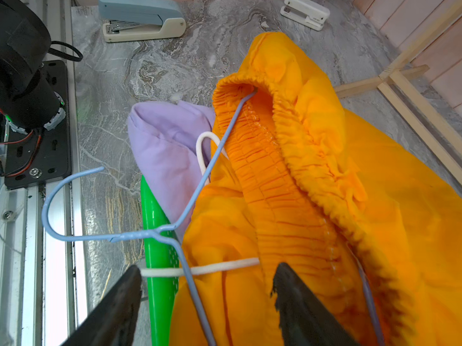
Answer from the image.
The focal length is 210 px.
Question: Next: the blue-grey stapler @ [142, 17] or the white stapler @ [305, 11], which is closer to the camera?
Answer: The blue-grey stapler.

Question: Give the 3D distance separating the orange shorts @ [329, 198] and the white stapler @ [305, 11].
Answer: 0.502 metres.

Question: From end to end, how long is the white stapler @ [305, 11]?
Answer: 0.104 metres.

